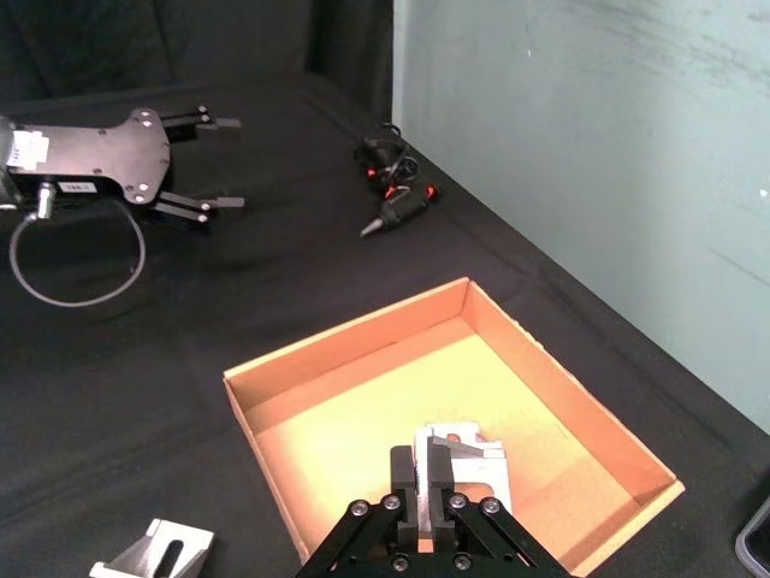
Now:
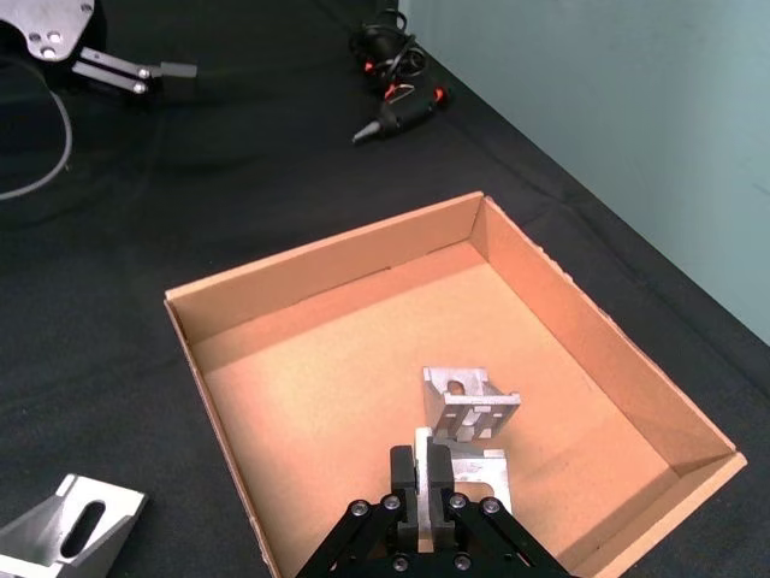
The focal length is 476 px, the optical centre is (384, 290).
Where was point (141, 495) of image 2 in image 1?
[211, 533]
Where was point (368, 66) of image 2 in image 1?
[371, 173]
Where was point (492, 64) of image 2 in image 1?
[478, 148]
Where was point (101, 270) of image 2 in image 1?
[165, 354]
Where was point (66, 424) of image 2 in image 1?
[148, 480]
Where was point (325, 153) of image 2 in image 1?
[338, 247]
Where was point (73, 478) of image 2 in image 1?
[158, 522]
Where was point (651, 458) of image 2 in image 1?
[616, 491]
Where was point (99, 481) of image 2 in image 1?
[177, 523]
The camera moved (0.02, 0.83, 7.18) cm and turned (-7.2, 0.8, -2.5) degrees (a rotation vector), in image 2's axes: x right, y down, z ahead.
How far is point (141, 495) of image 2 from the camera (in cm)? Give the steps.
Match in image 1: (211, 533)
Lens distortion: small
Without the rotation = (211, 533) rotated by (7.2, -0.8, 2.5) degrees = (204, 455)
Shift in x = 204 − 141 = 63 px
Pixels from centre = 204 − 384 = -180 px
Depth = (focal length × move right − pixels from centre × move ahead) / shift = (476 × 0.02 − (-180) × 7.18) / 63 = (9.52 − (-1292.4)) / 63 = 1301.92 / 63 = 20.7 cm
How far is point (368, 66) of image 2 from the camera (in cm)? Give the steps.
Match in image 1: (371, 173)
Lens distortion: small
Without the rotation = (371, 173) rotated by (7.2, -0.8, 2.5) degrees = (370, 107)
Shift in y = 107 − 66 = 41 px
Pixels from centre = 107 − 290 = -183 px
Depth = (focal length × move down − pixels from centre × move ahead) / shift = (476 × 0.83 − (-183) × 7.18) / 41 = (395.08 − (-1313.94)) / 41 = 1709.02 / 41 = 41.7 cm
